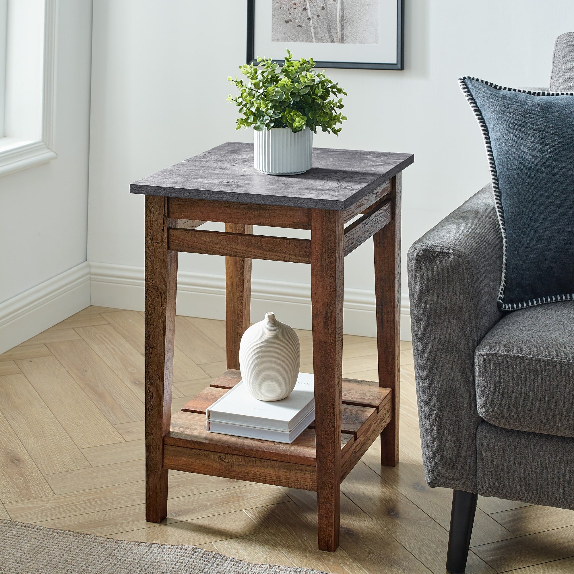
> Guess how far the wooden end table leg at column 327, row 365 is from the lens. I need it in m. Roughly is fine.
about 2.0 meters
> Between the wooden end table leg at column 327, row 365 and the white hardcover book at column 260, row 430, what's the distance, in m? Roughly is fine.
about 0.2 meters
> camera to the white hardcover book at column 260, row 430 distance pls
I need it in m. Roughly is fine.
about 2.1 meters
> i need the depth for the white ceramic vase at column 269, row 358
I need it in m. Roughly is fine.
about 2.1 meters
